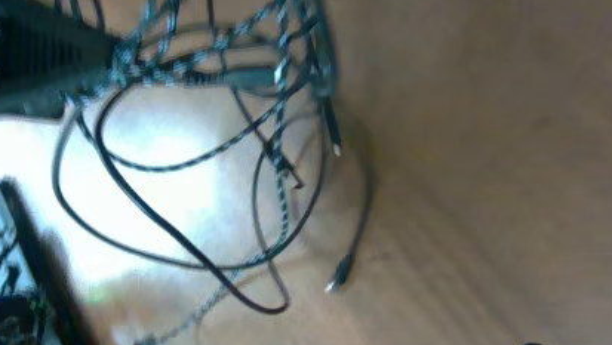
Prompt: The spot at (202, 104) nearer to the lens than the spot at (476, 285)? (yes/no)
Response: no

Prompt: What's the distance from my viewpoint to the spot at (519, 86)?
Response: 316 mm

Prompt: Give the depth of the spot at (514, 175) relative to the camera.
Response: 310 mm

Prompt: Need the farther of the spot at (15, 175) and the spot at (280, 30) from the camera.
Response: the spot at (15, 175)

